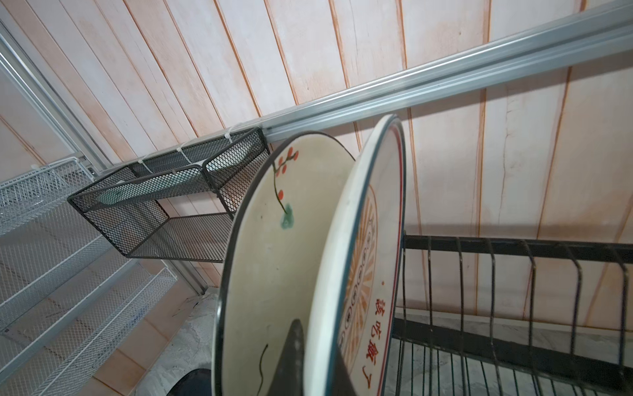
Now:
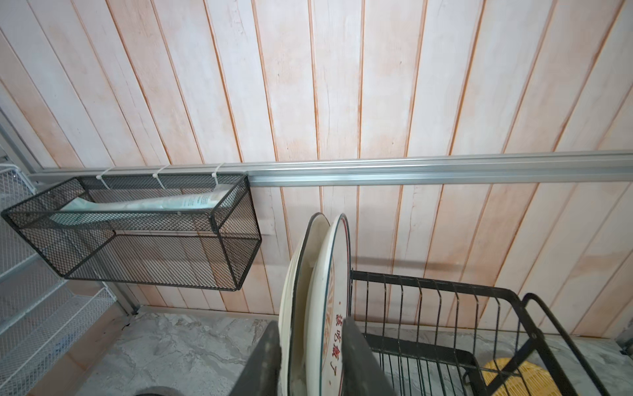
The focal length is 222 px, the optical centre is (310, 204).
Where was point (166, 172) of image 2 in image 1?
[188, 144]
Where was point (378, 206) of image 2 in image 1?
[445, 145]
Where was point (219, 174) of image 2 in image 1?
[232, 134]
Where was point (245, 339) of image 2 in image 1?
hidden
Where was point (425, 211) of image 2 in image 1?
[531, 139]
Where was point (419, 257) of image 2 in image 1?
[525, 217]
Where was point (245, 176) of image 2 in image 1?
[258, 129]
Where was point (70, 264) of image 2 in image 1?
[132, 245]
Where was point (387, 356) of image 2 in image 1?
[475, 363]
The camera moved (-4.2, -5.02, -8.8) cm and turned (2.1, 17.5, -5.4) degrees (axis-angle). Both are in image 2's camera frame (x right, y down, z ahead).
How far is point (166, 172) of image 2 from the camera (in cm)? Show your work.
In image 1: (188, 144)
Lens distortion: small
Without the rotation = (188, 144) rotated by (-2.1, -17.5, 5.4) degrees = (89, 121)
Disparity in x = 89 - 166 = -77 px
Pixels from centre = 89 - 310 = -221 px
Depth = (focal length * move right - pixels from centre * move ahead) / disparity = (222 * (-4.2) - (-221) * (-8.8)) / (-77) = (-932.4 - 1944.8) / (-77) = -2877.2 / (-77) = 37.4 cm
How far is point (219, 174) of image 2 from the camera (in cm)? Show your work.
In image 1: (232, 134)
Lens distortion: small
Without the rotation = (232, 134) rotated by (-2.1, -17.5, 5.4) degrees = (154, 120)
Disparity in x = 154 - 219 = -65 px
Pixels from centre = 154 - 310 = -156 px
Depth = (focal length * move right - pixels from centre * move ahead) / disparity = (222 * (-4.2) - (-156) * (-8.8)) / (-65) = (-932.4 - 1372.8) / (-65) = -2305.2 / (-65) = 35.5 cm
